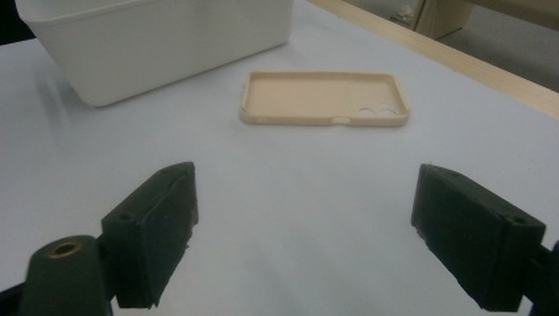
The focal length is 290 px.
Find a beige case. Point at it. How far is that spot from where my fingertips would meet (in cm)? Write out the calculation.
Where the fingertips would meet: pixel (301, 180), depth ≈ 11.2 cm
Beige case: pixel (356, 99), depth ≈ 30.3 cm
Forward = object depth - fingertip depth = 30.3 - 11.2 = 19.1 cm
Right of the fingertips ≈ 7.4 cm
Down from the fingertips ≈ -7.2 cm
Distance = √(forward² + right² + down²) = √(19.1² + 7.4² + (-7.2)²) = 21.7 cm
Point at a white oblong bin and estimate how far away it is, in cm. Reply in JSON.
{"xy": [124, 45], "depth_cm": 26.7}
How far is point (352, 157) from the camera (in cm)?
25.1
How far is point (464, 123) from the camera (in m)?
0.28
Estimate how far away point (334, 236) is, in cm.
20.2
